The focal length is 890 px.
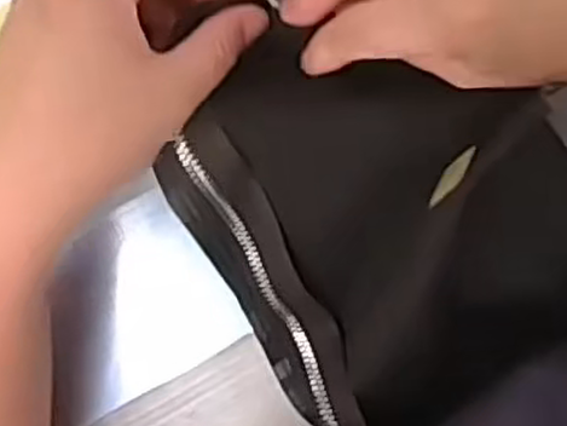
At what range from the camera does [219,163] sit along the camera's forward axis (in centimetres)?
32.8

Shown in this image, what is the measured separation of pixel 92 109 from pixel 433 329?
14.5 cm

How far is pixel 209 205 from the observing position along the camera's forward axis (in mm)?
334

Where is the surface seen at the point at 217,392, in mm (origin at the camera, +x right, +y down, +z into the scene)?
(-29, 79, 395)

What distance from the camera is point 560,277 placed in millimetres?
330

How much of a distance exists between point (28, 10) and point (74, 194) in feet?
0.21

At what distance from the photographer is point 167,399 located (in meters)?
0.40

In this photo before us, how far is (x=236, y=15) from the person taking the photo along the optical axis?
0.33m

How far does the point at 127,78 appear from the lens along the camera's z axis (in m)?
0.29

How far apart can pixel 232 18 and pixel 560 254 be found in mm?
150

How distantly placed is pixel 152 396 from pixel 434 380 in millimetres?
130

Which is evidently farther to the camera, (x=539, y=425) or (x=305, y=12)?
(x=305, y=12)

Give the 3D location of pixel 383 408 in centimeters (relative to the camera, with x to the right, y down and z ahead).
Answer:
(3.8, 7.4, 33.8)

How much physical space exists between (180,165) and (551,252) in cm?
14.1

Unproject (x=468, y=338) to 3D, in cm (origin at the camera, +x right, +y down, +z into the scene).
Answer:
(6.9, 4.7, 33.0)

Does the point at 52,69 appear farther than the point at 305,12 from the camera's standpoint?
No

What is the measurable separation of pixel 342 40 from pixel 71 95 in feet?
0.30

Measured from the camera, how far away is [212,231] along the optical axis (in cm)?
34.0

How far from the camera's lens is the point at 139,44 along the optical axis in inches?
11.78

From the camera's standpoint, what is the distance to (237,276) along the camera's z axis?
35.6 cm
